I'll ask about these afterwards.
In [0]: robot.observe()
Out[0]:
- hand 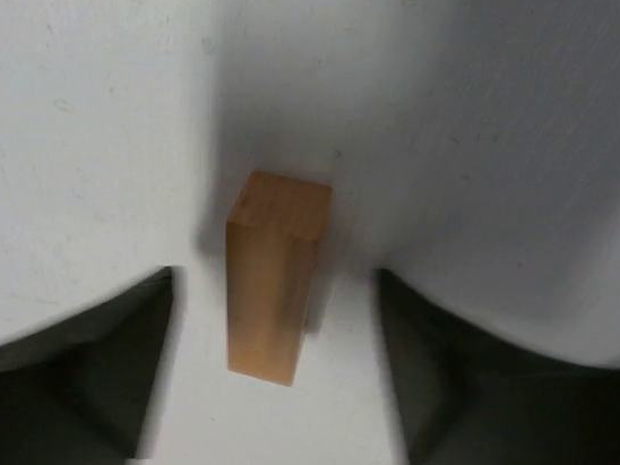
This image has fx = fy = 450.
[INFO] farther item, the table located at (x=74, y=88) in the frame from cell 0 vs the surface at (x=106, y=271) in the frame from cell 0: The surface at (x=106, y=271) in the frame from cell 0
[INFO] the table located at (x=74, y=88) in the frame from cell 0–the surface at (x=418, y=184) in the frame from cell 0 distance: 10.5 cm
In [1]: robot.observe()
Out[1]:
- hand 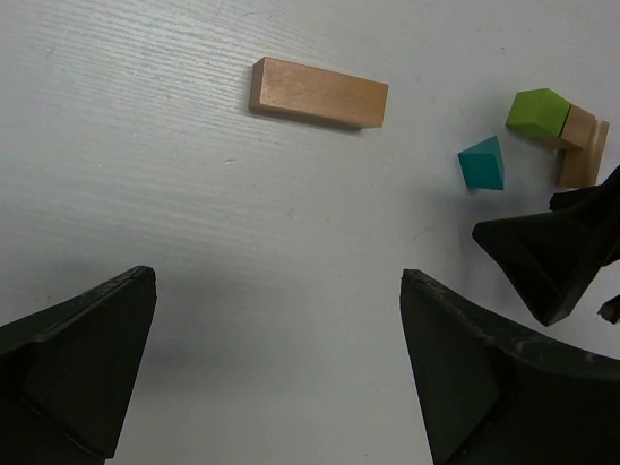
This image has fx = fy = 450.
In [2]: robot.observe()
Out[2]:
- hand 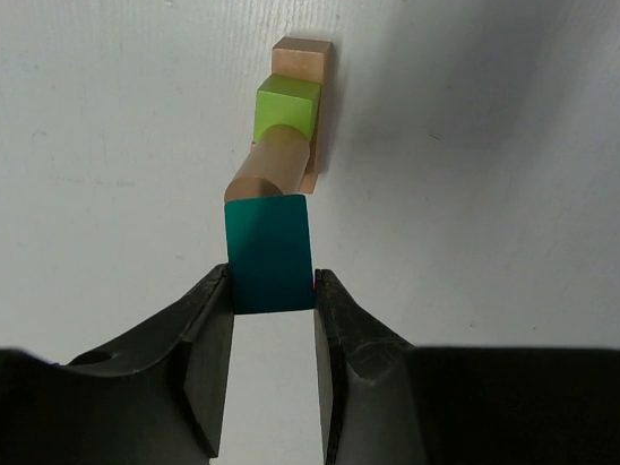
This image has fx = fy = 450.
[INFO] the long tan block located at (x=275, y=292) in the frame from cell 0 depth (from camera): 13.1 cm
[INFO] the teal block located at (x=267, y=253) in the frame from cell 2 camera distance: 14.1 cm
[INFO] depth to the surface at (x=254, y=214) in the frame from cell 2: 14.1 cm
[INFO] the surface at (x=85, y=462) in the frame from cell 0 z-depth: 8.1 cm
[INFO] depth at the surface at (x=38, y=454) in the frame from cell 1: 8.2 cm
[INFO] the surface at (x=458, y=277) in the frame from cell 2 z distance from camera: 28.8 cm
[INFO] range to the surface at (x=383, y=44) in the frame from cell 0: 10.3 cm
